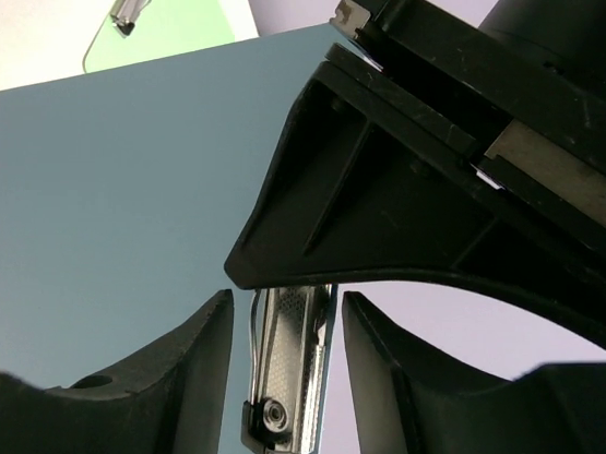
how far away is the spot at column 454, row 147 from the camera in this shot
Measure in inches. Roughly 3.8 in
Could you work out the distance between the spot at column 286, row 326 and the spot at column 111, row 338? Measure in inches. Roughly 3.8 in
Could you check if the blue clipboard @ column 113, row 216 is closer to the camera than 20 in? Yes
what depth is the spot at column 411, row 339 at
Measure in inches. Roughly 3.7 in
